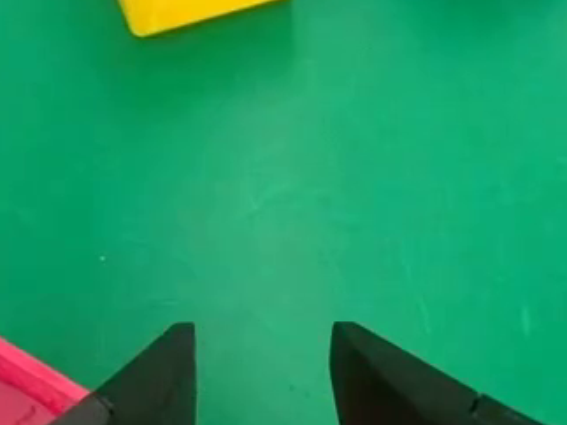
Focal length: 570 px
Prompt: What's the as-the-crow-flies distance from the point at (325, 44) to the point at (148, 252) in inches?
Response: Approx. 5.6 inches.

Prompt: The point at (243, 74) is how far from the camera in inches?
Response: Approx. 11.4 inches.

Prompt: What's the distance to the point at (325, 44) from the camera position in inches?
Response: Approx. 11.9 inches.

Prompt: How far is the point at (60, 7) from where the picture was taken in inches?
Response: Approx. 11.2 inches.

Prompt: Estimate the camera's range to the point at (171, 16). Use inches.
Response: Approx. 10.8 inches.

Prompt: Estimate how far from the lens the point at (337, 6) is. Use inches.
Response: Approx. 12.4 inches.

